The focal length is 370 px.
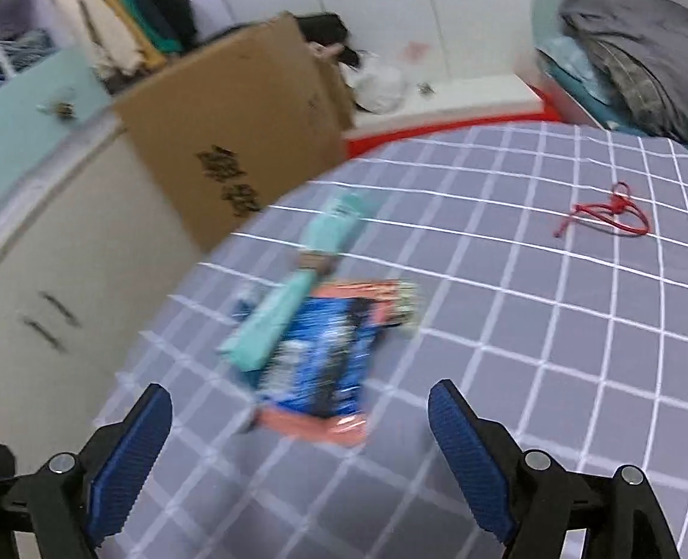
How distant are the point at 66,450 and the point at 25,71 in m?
0.927

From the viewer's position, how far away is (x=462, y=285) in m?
0.208

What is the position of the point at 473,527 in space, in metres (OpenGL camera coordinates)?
(0.056, -0.099, -0.120)

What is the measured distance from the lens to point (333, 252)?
9.63 inches

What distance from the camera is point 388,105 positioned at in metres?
1.169

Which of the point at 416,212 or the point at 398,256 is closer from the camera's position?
the point at 398,256

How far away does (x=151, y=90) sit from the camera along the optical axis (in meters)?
0.706

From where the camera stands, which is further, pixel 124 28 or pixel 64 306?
pixel 124 28

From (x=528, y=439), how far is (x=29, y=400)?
0.820m

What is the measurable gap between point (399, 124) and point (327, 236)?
1021mm

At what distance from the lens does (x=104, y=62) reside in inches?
30.08

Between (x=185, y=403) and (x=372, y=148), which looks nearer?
(x=185, y=403)

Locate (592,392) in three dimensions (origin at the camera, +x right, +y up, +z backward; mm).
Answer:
(119, -51, -141)

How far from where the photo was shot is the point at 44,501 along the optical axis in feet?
0.146

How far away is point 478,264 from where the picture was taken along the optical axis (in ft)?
0.706

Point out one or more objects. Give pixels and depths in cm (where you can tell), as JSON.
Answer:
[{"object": "checked tablecloth", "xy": [570, 408], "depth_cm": 14.1}, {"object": "red string", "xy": [606, 217]}]

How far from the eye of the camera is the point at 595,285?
178mm

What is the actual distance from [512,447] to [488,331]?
4.39 inches
